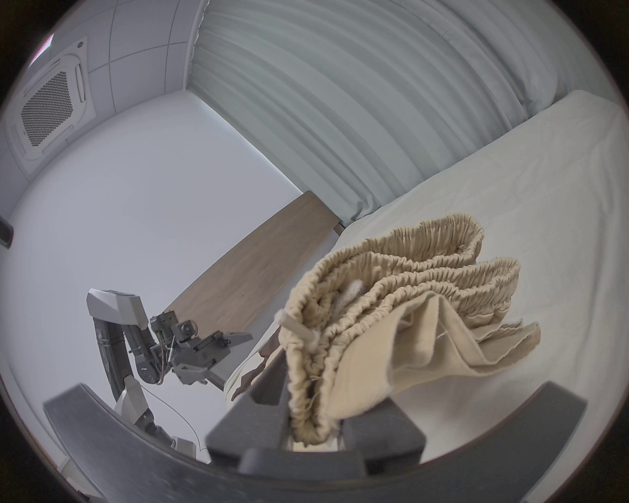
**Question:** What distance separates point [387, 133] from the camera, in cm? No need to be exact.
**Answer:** Approximately 84 centimetres.

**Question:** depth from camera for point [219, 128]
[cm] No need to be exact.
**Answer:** About 127 centimetres from the camera.

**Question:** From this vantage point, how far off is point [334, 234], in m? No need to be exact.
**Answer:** Somewhere near 1.43 metres.

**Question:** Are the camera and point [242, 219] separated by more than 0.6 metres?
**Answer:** Yes

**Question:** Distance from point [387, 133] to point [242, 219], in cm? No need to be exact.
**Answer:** Somewhere around 111 centimetres.

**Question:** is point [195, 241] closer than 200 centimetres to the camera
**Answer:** Yes

